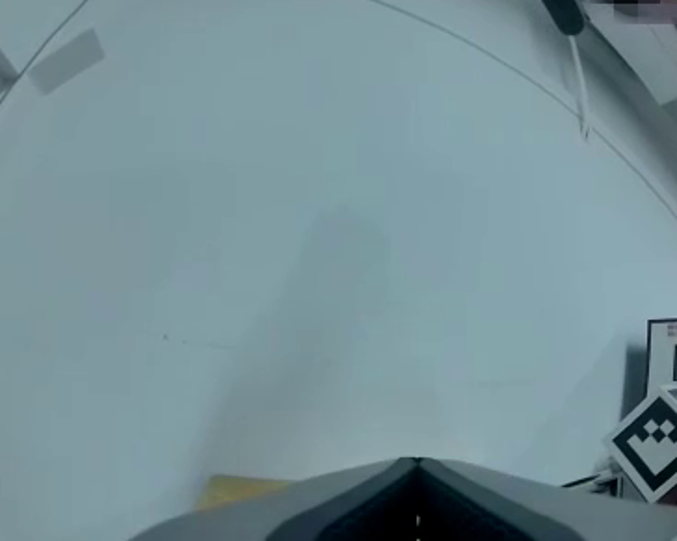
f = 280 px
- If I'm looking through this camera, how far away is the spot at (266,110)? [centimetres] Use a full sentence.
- Relative to the camera, the spot at (266,110) sits at a depth of 64.6 cm.
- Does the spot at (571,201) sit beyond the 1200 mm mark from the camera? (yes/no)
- No.
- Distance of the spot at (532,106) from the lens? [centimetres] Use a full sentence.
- Relative to the camera, the spot at (532,106) sits at a depth of 83.2 cm.
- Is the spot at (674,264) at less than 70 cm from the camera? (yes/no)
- No.
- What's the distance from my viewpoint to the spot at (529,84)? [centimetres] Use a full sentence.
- The spot at (529,84) appears at a camera distance of 86.3 cm.
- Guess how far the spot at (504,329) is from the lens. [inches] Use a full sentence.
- In this image, the depth of the spot at (504,329) is roughly 24.1 in.
